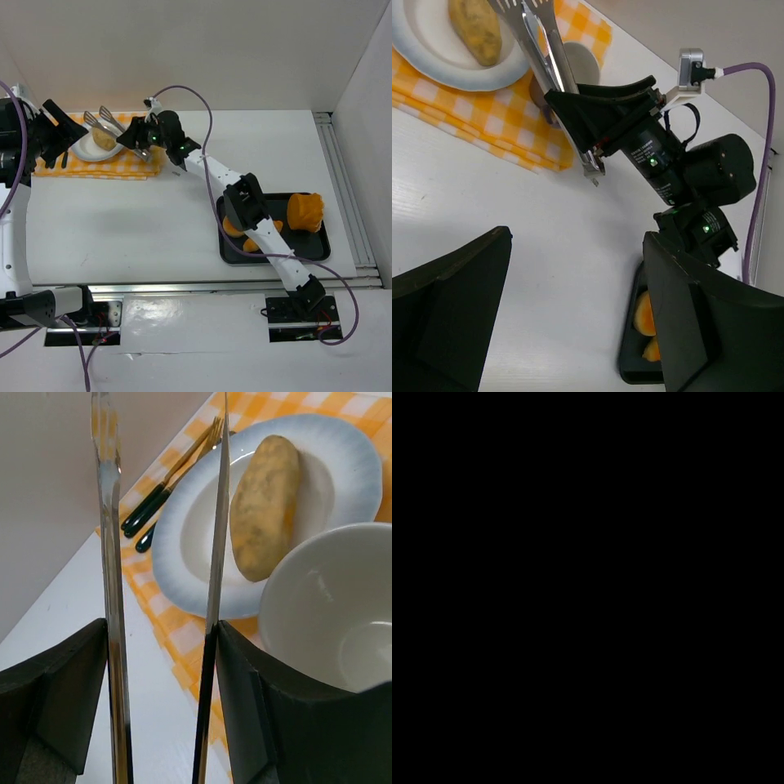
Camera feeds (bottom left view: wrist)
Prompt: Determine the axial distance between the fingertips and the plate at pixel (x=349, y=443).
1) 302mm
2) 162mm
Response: 2

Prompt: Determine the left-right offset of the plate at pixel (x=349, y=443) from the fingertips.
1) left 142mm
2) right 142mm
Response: 2

